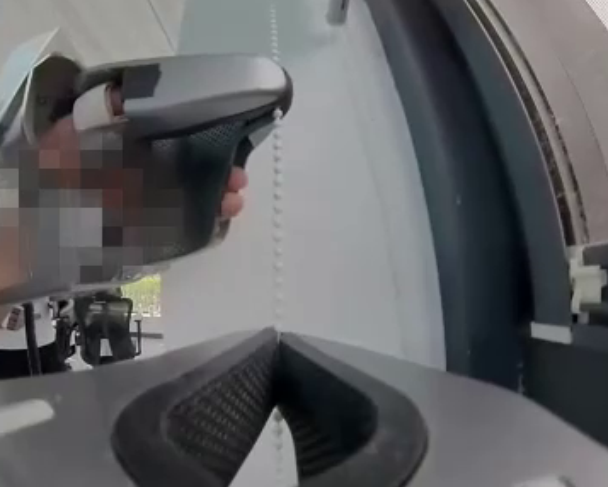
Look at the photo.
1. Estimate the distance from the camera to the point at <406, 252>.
It's 21.1 cm away.
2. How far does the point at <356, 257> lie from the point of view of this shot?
The camera is 21.5 cm from the point at <356, 257>.
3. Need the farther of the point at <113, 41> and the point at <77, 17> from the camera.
The point at <113, 41> is farther.
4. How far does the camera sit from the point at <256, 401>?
Around 9.2 cm.
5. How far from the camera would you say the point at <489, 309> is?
About 17.2 cm from the camera.
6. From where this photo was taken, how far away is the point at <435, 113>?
Roughly 18.9 cm from the viewpoint.
